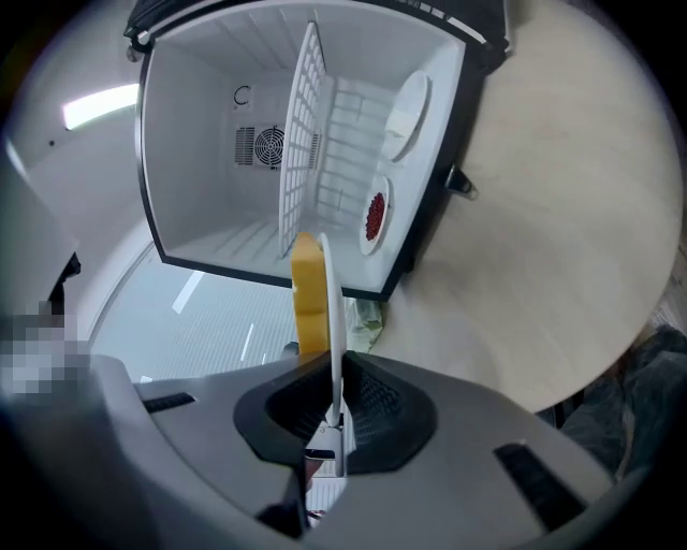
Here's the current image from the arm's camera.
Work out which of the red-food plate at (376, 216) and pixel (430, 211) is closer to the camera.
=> Pixel (430, 211) is in front.
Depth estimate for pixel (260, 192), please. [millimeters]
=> Looks like 354 millimeters.
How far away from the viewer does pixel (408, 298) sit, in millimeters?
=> I'd estimate 288 millimeters.
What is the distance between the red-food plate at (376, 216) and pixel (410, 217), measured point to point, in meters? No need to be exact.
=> Estimated: 0.10 meters.
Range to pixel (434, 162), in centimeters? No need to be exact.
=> 16 centimeters, roughly.
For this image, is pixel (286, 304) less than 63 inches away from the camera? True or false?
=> True
